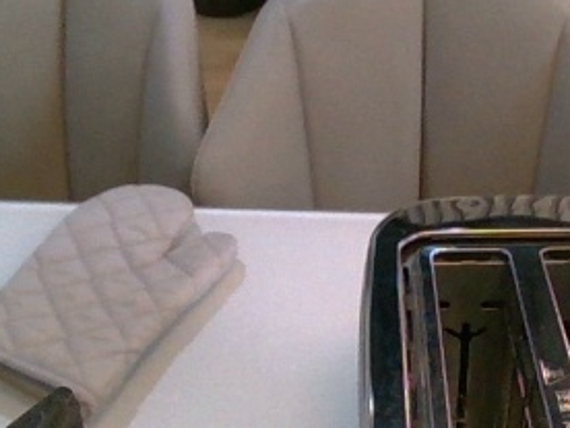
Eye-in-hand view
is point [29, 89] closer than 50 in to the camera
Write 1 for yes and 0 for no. 1
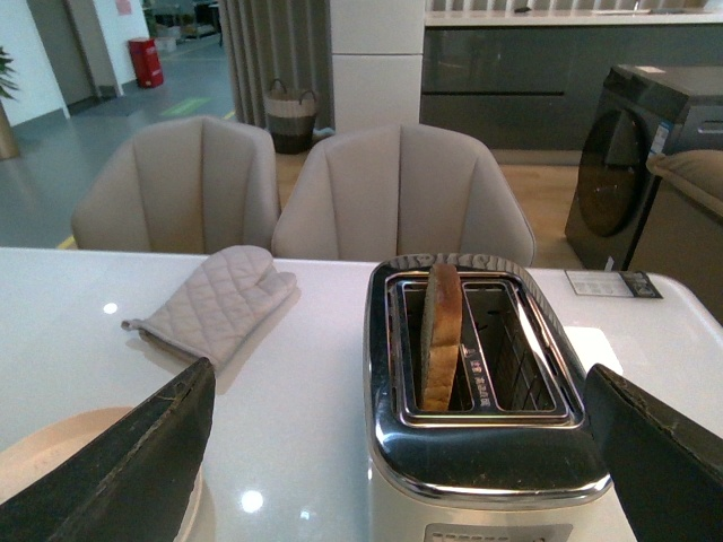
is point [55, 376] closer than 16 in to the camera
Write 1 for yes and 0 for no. 0
